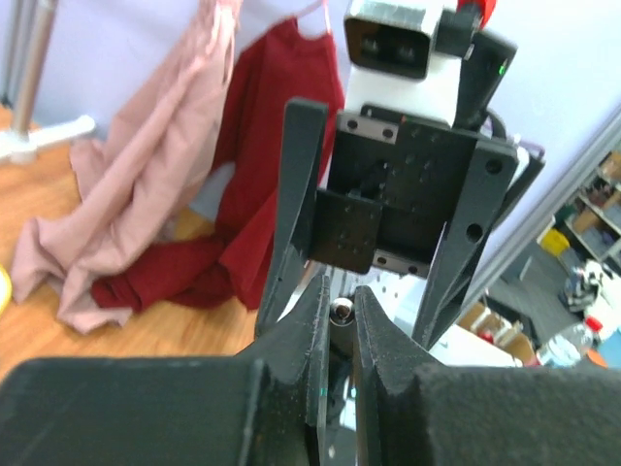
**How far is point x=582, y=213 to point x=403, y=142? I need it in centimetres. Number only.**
625.7

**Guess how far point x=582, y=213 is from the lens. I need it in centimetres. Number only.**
532.1

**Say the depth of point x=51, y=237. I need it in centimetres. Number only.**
51.4

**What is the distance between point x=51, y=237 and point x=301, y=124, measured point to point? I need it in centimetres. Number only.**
42.7

